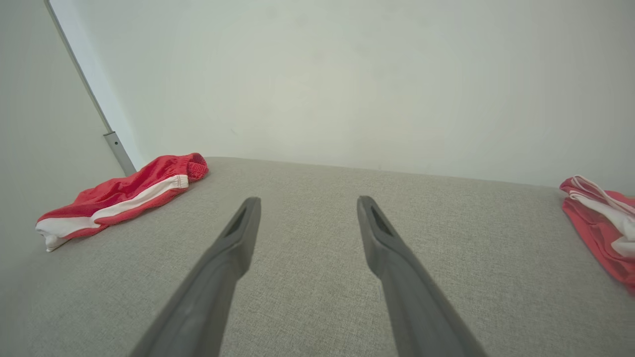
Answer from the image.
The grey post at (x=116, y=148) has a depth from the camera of 0.917 meters.
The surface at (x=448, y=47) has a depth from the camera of 0.408 meters.
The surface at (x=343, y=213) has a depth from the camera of 0.297 meters.
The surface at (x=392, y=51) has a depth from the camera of 0.448 meters.
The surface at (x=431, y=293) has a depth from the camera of 0.064 meters.
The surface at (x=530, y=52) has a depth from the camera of 0.363 meters.
